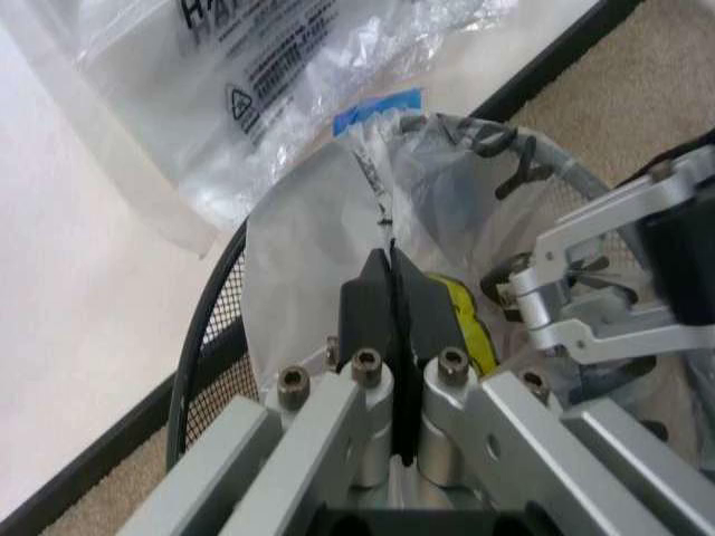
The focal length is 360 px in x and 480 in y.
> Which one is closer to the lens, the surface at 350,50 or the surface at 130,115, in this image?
The surface at 130,115 is closer.
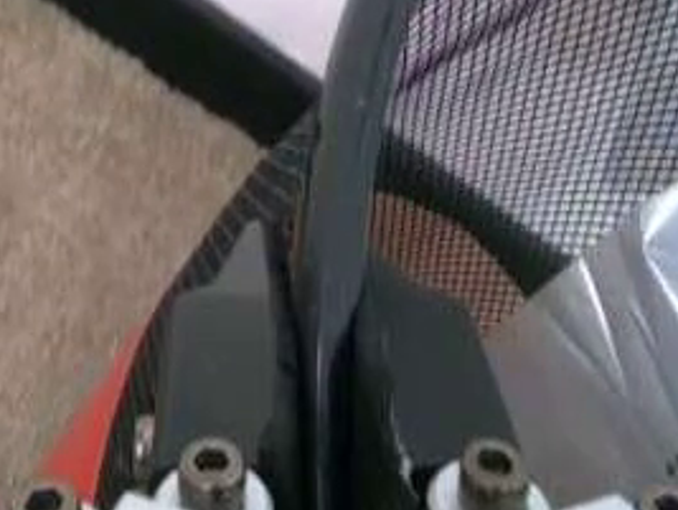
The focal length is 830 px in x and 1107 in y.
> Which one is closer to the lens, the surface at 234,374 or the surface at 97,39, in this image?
The surface at 234,374 is closer.
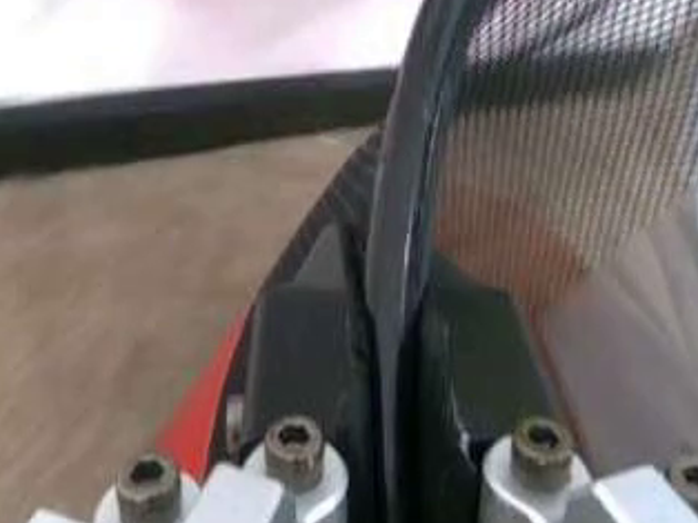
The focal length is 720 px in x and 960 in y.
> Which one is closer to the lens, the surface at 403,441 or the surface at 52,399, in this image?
The surface at 403,441 is closer.
